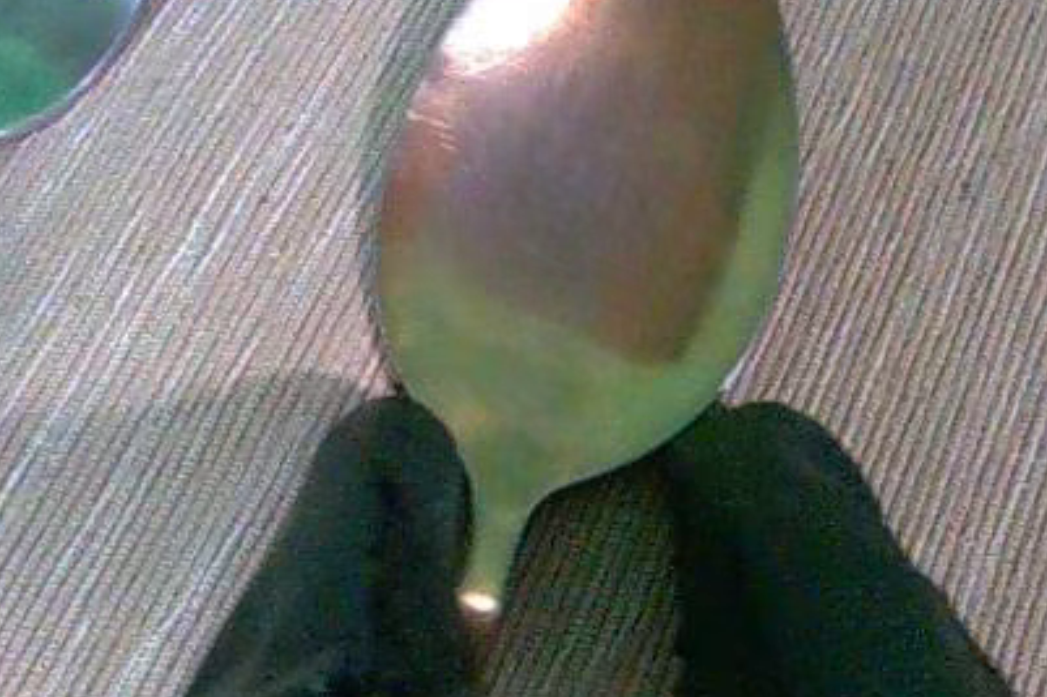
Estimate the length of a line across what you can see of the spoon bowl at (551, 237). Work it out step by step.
True size ≈ 4.1 cm
Edge pixels: (382, 237), (784, 237)
Size in pixels = 784 − 382 = 402 px
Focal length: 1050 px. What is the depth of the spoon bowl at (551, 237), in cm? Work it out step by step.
Distance = focal length × true size / size in pixels = 1050 × 4.1 / 402 = 10.7 cm
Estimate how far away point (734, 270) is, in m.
0.104
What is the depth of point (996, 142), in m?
0.109
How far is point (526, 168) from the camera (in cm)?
10.4
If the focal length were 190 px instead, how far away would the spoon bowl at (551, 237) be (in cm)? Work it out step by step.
Distance = focal length × true size / size in pixels = 190 × 4.1 / 402 = 1.9 cm
